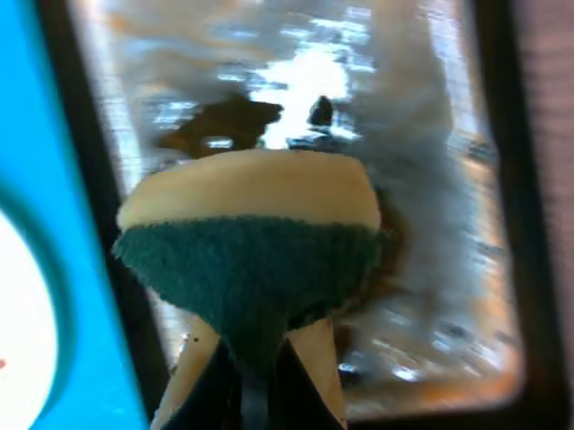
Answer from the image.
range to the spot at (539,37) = 0.183 metres
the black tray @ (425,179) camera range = 0.190 metres
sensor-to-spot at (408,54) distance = 0.181 metres
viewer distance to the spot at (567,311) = 0.199 metres
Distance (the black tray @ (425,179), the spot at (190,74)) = 0.125 metres
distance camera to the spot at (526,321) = 0.198 metres
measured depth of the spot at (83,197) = 0.207 metres
